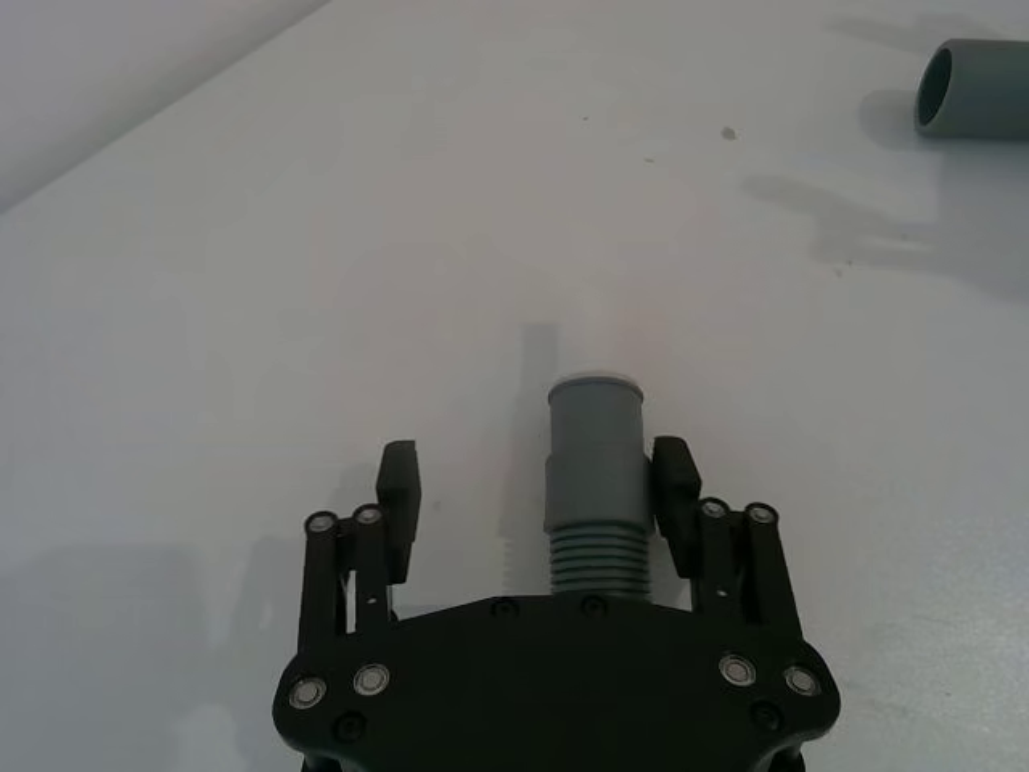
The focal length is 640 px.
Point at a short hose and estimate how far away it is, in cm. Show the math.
Position in the image: (598, 500)
Endpoints: (545, 488), (648, 488)
Apparent size = 648 - 545 = 103 px
Real size ~ 2.5 cm
Depth = focal length * real size / apparent size = 640 * 2.5 / 103 = 15.5 cm
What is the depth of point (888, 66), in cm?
24.4
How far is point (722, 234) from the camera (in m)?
0.20
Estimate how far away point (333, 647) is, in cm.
10.5
